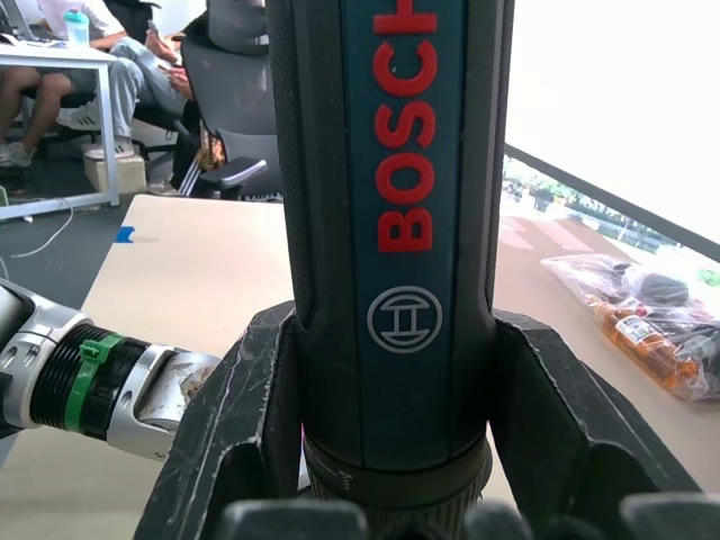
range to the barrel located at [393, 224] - 6 cm
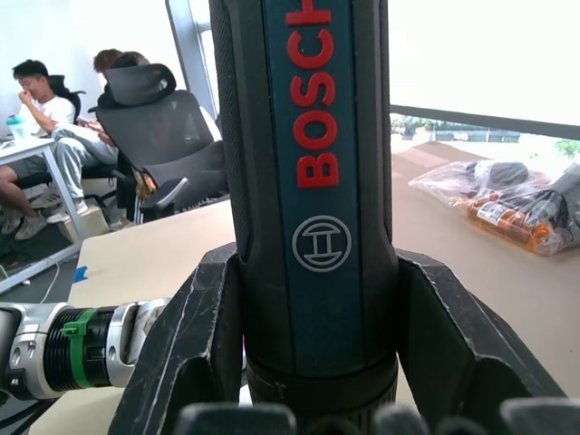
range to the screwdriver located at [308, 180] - 7 cm
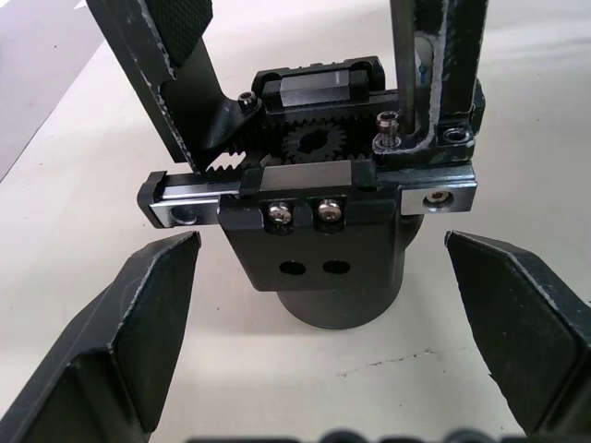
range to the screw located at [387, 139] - 8 cm
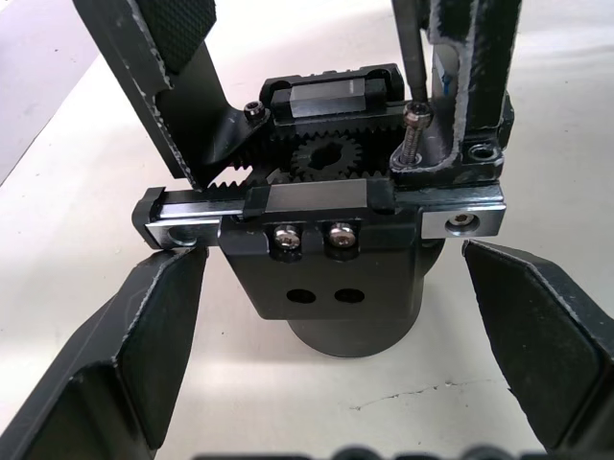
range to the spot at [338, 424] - 10 cm
